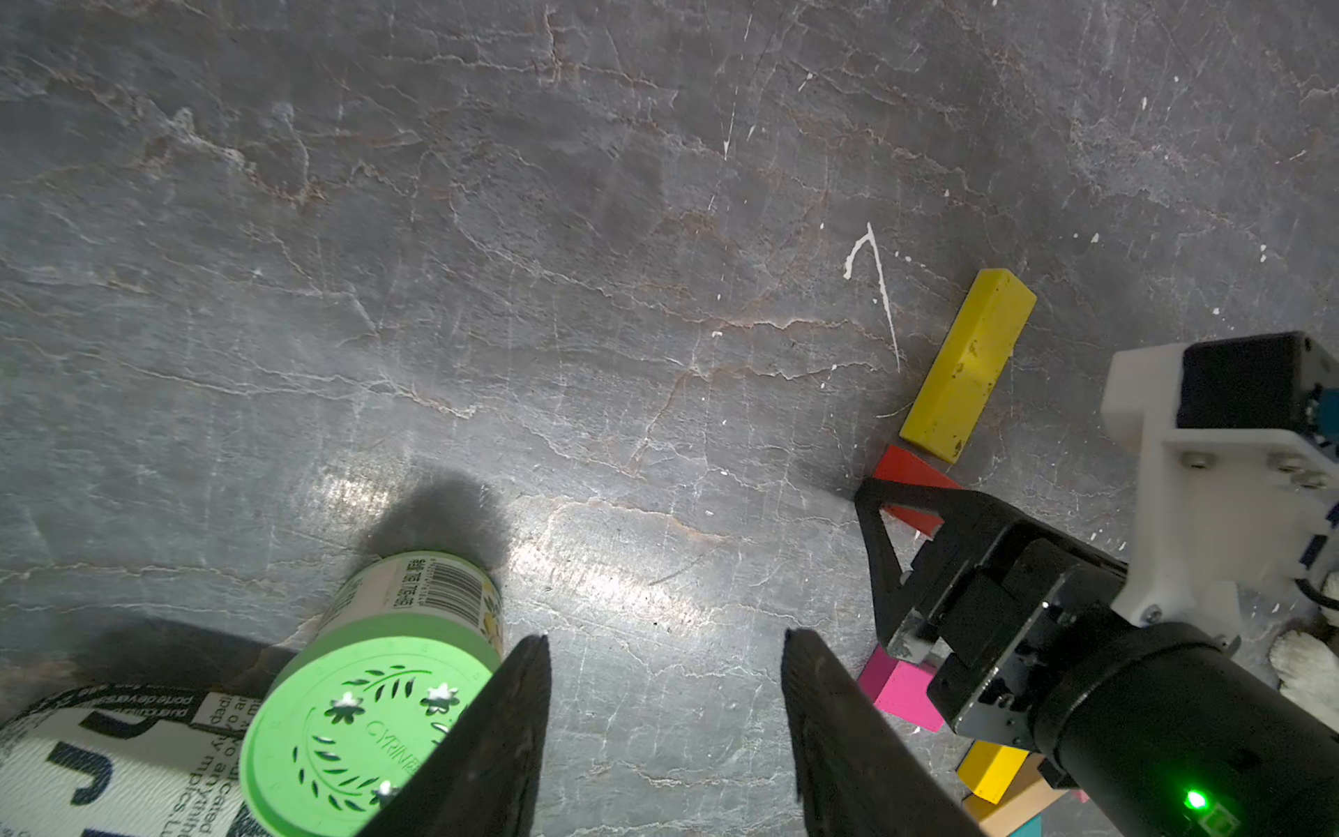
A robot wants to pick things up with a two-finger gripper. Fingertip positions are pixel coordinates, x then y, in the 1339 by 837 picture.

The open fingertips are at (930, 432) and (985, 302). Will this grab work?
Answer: No

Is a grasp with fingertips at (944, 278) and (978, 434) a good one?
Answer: Yes

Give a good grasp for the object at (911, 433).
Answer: [[918, 332], [993, 400]]

